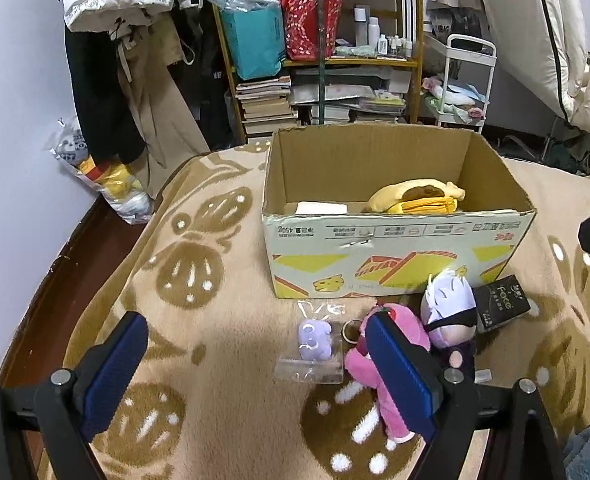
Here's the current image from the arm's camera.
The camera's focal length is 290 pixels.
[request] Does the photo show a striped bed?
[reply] No.
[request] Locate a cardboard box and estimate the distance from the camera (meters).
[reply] x=395, y=252, 0.229 metres
